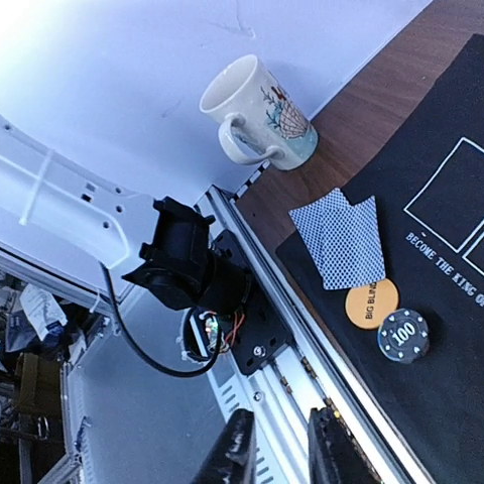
the beige mug offset from fingertips: left by 2.5 centimeters; up by 7.5 centimeters; forward by 32.3 centimeters
